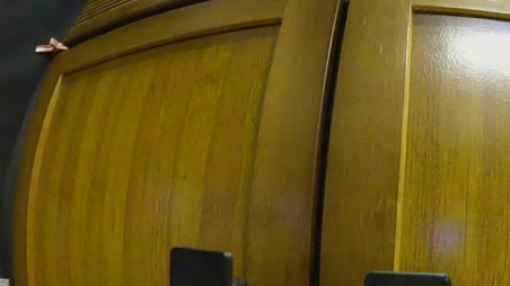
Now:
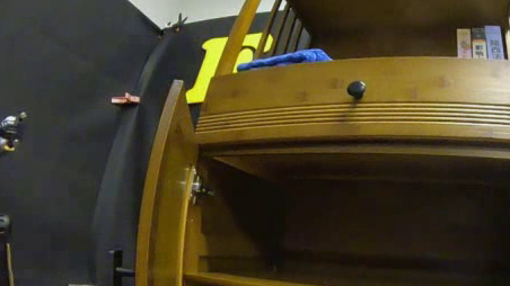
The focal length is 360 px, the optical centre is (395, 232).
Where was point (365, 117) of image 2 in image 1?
out of view
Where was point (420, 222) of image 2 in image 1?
hidden
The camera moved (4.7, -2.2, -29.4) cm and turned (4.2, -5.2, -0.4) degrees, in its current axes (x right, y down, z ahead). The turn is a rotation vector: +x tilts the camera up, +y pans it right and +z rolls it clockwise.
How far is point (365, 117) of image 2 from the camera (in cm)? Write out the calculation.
Match in image 1: out of view, so can't triangulate
Depth by eye ≈ 47.6 cm
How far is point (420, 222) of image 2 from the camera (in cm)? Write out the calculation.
Match in image 1: hidden, so can't triangulate
Depth by eye ≈ 81.8 cm
